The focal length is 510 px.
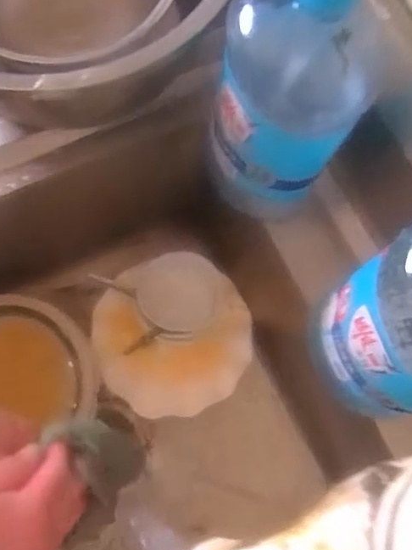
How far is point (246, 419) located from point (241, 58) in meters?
0.47

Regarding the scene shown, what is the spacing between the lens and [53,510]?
35.6cm

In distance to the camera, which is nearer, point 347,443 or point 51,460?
point 51,460

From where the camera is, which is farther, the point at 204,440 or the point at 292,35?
the point at 204,440

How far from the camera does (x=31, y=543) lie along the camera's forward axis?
0.34 m

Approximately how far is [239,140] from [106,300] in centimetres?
34.8

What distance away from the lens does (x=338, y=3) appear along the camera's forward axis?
12.46 inches

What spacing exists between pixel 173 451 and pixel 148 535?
10.8cm

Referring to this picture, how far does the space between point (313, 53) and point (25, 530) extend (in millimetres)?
378

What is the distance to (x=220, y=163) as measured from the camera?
45.8 cm

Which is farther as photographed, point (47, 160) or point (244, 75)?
point (47, 160)

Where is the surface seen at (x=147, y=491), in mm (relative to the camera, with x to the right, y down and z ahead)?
(-78, 283, 652)

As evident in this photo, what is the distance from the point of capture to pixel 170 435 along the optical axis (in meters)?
0.68

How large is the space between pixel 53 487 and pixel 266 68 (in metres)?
0.34

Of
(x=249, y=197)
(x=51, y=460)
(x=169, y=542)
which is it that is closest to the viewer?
(x=51, y=460)

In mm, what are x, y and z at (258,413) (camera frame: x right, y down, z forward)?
(70, 188, 690)

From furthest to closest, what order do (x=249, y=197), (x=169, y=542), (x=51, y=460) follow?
1. (x=169, y=542)
2. (x=249, y=197)
3. (x=51, y=460)

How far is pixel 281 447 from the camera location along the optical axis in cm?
67.4

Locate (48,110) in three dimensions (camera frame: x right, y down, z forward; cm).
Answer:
(-15.2, -15.7, 48.4)

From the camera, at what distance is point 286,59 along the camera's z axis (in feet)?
1.21

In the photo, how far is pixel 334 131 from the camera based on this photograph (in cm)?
36.3

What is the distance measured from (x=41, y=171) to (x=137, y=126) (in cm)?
10.6

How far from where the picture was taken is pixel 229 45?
0.39 meters
